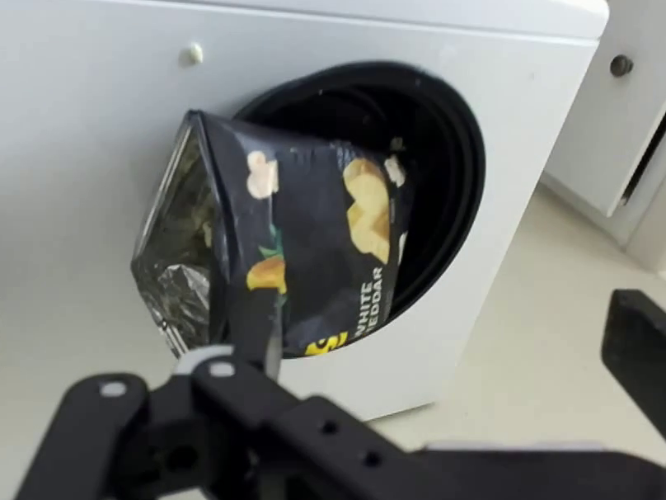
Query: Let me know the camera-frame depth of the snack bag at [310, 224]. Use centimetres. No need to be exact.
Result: I'd estimate 25 centimetres.
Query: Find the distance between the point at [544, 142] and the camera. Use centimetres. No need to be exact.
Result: Roughly 43 centimetres from the viewpoint.
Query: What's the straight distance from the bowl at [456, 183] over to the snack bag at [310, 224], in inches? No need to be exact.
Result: 5 inches or so.
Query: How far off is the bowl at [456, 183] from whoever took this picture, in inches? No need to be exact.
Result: The camera is 14 inches from the bowl at [456, 183].
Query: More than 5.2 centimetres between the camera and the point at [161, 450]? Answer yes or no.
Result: yes
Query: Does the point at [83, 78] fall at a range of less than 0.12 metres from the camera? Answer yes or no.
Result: no
